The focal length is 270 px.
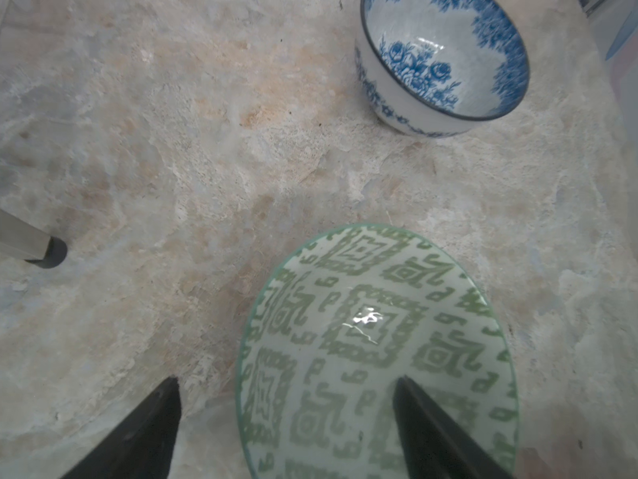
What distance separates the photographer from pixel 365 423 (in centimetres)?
14.5

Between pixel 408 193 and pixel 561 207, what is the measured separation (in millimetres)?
142

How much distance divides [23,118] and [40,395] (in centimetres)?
14.8

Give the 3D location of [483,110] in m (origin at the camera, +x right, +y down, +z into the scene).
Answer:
(0.109, -0.082, 0.196)

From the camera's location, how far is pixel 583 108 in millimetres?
300

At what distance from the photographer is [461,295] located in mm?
136

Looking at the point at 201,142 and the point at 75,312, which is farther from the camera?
the point at 201,142

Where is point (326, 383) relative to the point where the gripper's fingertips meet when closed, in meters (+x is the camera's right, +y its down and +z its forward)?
(0.016, 0.024, 0.056)

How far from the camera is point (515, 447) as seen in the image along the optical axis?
11.7cm

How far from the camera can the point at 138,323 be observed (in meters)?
0.133

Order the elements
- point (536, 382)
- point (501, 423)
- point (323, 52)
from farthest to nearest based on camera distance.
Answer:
point (323, 52)
point (536, 382)
point (501, 423)

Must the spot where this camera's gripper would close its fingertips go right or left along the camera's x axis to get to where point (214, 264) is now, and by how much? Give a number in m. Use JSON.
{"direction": "left", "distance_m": 0.050}

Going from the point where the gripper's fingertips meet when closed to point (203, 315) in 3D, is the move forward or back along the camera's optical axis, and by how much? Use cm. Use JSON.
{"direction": "forward", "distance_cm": 5.0}

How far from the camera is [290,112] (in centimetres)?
19.7

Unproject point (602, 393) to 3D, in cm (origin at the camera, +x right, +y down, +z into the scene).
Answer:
(19.2, 9.9, 20.9)

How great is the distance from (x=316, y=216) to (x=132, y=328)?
0.123m

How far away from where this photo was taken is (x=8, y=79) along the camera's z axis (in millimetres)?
143

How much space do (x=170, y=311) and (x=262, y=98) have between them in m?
0.149

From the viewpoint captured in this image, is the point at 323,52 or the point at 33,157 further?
the point at 323,52

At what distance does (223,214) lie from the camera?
6.38 inches

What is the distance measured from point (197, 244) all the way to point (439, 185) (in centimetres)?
18.2

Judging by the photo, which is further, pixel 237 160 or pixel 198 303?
pixel 237 160

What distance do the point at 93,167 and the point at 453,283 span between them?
0.206m

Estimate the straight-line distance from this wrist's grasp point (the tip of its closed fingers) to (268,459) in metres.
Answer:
0.025

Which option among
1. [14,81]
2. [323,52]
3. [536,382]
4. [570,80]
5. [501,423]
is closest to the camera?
[501,423]

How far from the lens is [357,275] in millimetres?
152

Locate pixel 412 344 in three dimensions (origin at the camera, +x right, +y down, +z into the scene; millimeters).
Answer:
(51, 55, 157)
